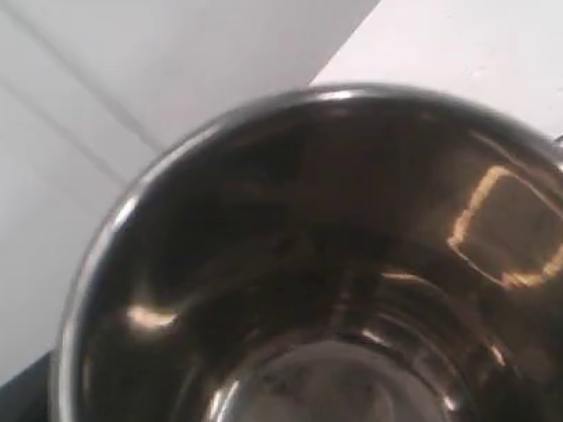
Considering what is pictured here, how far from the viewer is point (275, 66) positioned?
3.342 feet

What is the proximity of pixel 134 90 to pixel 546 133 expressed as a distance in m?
0.616

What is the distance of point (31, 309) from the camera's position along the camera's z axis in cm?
91.2

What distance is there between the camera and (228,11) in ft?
3.102

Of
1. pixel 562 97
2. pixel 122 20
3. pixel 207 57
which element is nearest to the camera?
pixel 562 97

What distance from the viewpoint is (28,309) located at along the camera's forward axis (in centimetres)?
91.1

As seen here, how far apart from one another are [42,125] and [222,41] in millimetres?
264

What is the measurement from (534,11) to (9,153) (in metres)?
0.621

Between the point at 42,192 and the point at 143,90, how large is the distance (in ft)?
0.583

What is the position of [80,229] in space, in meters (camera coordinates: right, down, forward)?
(-0.258, 0.023, 0.916)

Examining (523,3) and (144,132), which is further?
(144,132)

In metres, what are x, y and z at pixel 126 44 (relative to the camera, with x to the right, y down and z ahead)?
(-0.194, -0.210, 0.877)

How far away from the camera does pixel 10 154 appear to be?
2.753 feet

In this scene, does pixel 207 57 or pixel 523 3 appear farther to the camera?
pixel 207 57

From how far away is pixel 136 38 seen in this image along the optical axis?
88.2cm

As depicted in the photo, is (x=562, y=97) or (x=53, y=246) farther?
(x=53, y=246)

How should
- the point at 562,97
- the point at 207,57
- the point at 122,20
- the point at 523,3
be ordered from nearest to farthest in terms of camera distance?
the point at 562,97 → the point at 523,3 → the point at 122,20 → the point at 207,57

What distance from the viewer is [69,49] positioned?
33.10 inches

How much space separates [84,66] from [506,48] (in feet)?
1.833

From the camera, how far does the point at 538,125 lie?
16.22 inches

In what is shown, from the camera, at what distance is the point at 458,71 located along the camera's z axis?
0.478 metres

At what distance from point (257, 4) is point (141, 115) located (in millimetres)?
229

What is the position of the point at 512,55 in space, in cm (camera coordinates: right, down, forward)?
(15.8, -10.7, 45.9)
